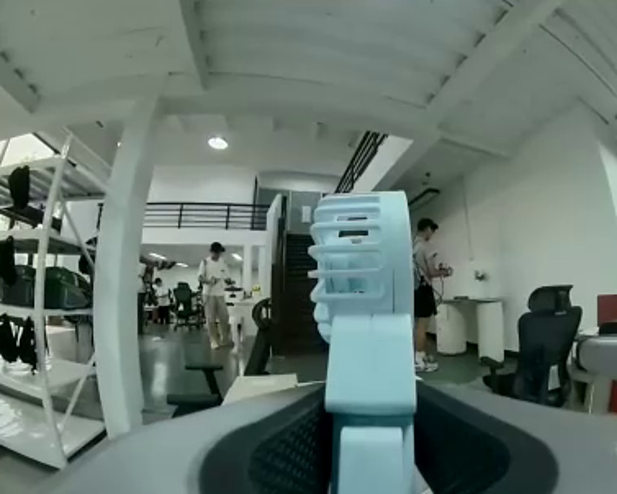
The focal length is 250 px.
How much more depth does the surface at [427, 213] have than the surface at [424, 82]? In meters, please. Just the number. 2.26
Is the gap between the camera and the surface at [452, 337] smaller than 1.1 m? no
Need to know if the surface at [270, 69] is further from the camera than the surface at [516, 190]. no
